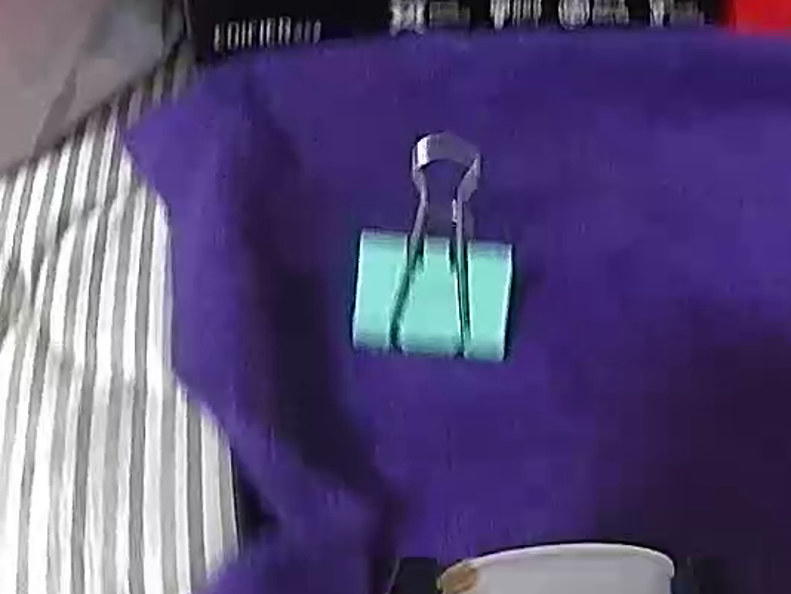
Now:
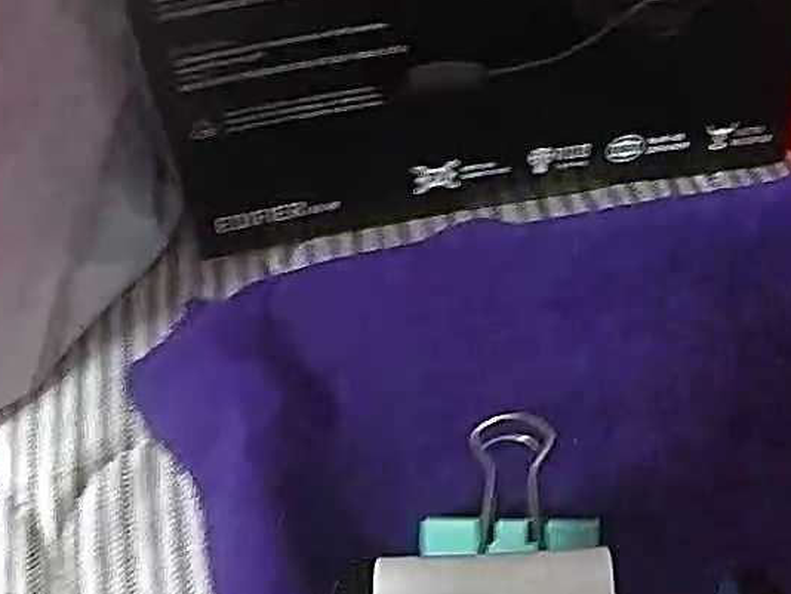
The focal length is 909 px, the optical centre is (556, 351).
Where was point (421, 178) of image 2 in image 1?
[395, 9]
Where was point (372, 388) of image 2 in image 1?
[332, 155]
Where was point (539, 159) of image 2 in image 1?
[498, 6]
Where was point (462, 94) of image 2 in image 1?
out of view
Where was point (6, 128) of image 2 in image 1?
out of view
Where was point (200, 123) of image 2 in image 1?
out of view
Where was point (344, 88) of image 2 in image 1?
out of view
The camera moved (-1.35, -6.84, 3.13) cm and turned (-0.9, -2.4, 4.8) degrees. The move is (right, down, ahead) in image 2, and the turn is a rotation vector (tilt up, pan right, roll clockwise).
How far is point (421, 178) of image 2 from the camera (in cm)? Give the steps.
In image 1: (395, 9)
Lens distortion: too large to triangulate
Estimated depth ≈ 28.3 cm
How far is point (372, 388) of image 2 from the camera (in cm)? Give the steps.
In image 1: (332, 155)
Lens distortion: too large to triangulate
Estimated depth ≈ 23.8 cm
